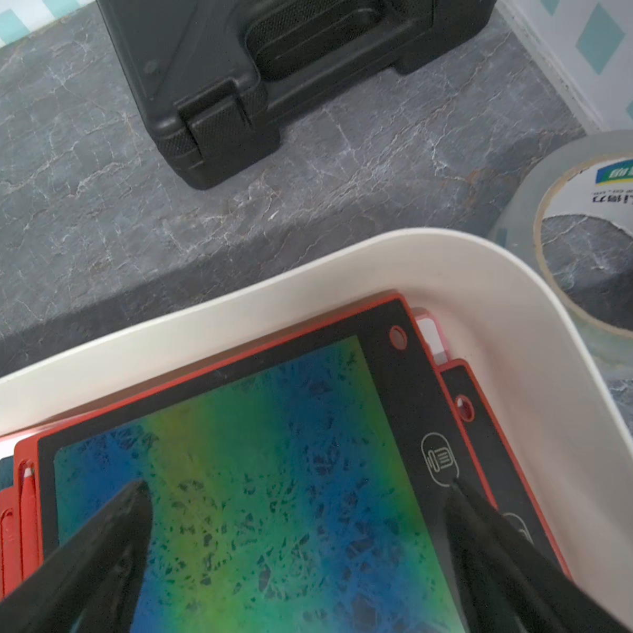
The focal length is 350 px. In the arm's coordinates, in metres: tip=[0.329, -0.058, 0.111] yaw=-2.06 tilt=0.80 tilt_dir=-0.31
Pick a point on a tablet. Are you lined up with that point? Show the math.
Tablet: pixel (298, 453)
Where the gripper would land if lowered vertically: (330, 480)
Gap right in the image ≈ -0.015 m
Gap up in the image ≈ 0.010 m
Image right, in the arm's axes = (cos(yaw), sin(yaw)) = (cos(-2.06), sin(-2.06)) = (-0.470, -0.883)
Image up, in the arm's axes = (-sin(yaw), cos(yaw)) = (0.883, -0.470)
Move = gap right × image right + gap up × image up = -0.015 × (-0.470, -0.883) + 0.010 × (0.883, -0.470) = (0.016, 0.009) m
New position = tip + move = (0.329, -0.058) + (0.016, 0.009) = (0.345, -0.049) m
Distance to move = √(0.016² + 0.009²) = 0.018 m
Lined up (within 0.02 m)? 0.018 < 0.02, so yes
